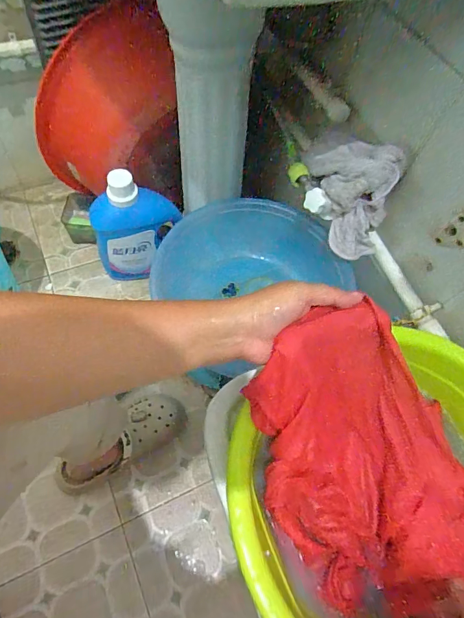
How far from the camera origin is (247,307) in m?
0.331

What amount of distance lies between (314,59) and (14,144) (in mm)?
815

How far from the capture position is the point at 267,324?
0.329 m

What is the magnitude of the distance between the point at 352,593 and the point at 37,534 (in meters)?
0.603

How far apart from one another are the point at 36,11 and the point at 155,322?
0.703m

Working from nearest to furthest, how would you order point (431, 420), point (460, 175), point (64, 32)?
point (431, 420)
point (460, 175)
point (64, 32)

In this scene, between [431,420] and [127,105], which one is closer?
[431,420]

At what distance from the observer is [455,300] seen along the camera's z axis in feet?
1.864

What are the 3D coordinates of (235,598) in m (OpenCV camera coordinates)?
(0.006, 0.520, 0.671)

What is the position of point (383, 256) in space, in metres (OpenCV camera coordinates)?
(0.240, -0.084, 0.591)

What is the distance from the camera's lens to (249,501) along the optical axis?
1.157 ft

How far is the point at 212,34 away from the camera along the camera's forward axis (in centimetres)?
53.6

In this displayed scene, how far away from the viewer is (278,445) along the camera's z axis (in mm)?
374

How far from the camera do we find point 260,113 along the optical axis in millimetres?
692

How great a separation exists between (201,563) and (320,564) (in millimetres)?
413

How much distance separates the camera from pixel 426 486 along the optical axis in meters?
0.366

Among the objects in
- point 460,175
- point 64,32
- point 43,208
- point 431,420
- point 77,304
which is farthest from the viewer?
point 43,208

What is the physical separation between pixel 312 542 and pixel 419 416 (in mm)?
168

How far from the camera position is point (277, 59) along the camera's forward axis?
592mm

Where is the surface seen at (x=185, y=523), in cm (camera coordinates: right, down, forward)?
(-9.1, 41.5, 72.5)

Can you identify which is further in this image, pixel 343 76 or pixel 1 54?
pixel 1 54

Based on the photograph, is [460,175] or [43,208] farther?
[43,208]

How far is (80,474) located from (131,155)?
2.067 feet
